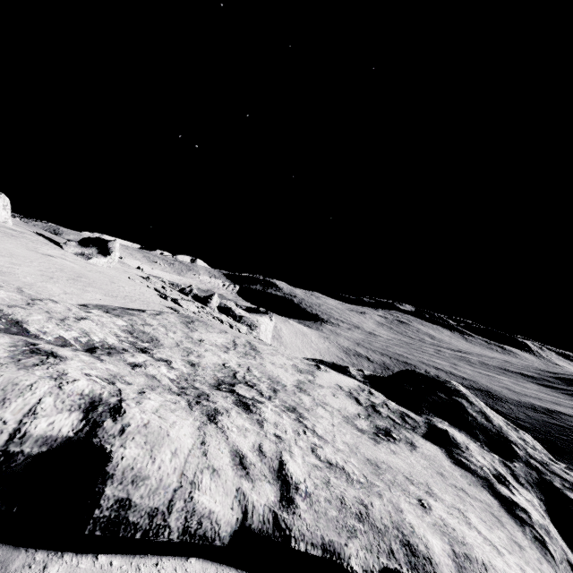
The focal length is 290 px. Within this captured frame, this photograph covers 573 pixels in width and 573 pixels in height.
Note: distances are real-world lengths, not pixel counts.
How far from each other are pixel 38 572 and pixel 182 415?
206 cm

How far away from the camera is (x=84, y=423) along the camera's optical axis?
346cm

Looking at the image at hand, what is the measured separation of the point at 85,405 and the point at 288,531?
3217 millimetres

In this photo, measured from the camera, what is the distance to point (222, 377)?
805 centimetres

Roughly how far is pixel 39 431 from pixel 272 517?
122 inches

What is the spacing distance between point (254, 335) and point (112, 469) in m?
31.3

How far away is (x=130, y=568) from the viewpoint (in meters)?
2.98

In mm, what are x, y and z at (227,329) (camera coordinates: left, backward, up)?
(2755, -13461, -1998)

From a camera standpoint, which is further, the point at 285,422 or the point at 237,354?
the point at 237,354

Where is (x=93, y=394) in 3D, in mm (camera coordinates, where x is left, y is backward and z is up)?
(2587, -3842, -1447)

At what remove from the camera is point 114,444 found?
3.37 m

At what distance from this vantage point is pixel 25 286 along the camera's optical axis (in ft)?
29.6

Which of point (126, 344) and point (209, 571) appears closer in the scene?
point (209, 571)

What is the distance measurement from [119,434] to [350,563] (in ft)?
11.7

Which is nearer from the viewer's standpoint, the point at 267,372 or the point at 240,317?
the point at 267,372

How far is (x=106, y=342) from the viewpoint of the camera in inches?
257

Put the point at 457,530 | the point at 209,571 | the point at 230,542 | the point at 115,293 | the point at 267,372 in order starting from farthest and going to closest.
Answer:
the point at 115,293
the point at 267,372
the point at 457,530
the point at 230,542
the point at 209,571

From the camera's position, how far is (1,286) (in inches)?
257

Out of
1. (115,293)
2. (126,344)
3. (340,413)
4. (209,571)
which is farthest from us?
(115,293)

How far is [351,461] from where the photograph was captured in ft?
20.4

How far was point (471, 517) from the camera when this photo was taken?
20.7ft

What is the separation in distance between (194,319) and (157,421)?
9.29 m

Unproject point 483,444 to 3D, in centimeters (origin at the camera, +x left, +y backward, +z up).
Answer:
(-729, -1063, -586)
